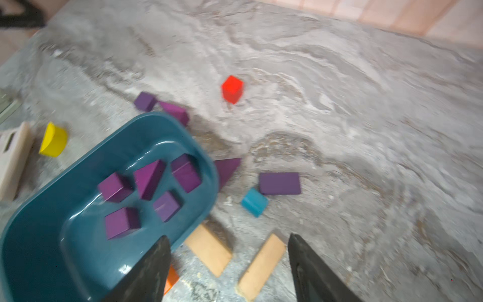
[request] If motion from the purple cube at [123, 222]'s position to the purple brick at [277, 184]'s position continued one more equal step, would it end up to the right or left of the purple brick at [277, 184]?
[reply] right
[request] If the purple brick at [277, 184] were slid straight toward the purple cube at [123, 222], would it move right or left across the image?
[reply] left
